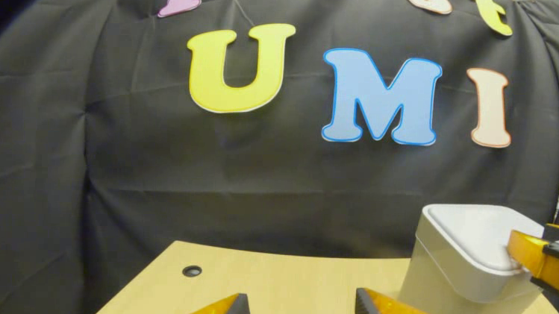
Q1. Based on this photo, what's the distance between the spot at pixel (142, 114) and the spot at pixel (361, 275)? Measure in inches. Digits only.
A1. 38.1

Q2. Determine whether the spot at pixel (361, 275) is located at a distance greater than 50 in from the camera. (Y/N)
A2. N

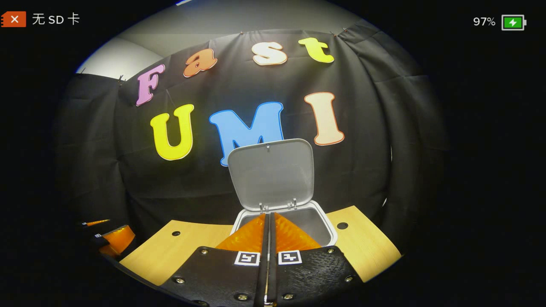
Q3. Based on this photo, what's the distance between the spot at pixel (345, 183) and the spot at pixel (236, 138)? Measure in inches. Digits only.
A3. 23.2

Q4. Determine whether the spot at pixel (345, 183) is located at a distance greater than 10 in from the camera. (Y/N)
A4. Y

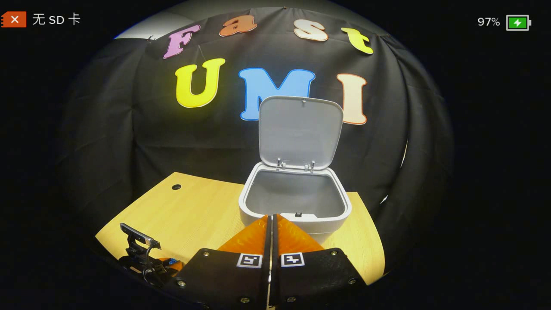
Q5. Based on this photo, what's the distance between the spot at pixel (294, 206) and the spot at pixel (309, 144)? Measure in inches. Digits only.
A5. 8.9

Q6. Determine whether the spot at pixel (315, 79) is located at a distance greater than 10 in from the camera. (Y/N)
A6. Y

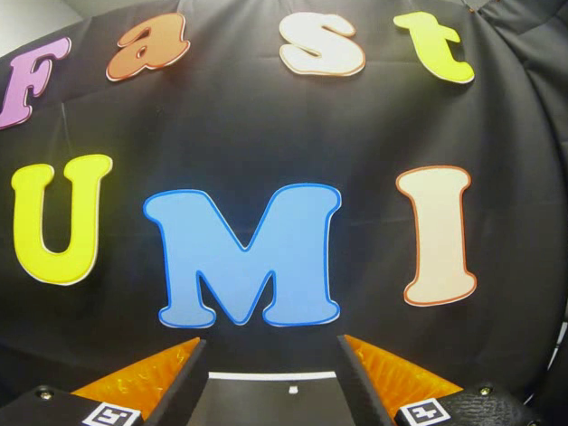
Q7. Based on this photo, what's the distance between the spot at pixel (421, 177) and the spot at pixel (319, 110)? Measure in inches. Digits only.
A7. 8.9

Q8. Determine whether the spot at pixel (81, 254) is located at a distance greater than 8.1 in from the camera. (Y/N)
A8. Y

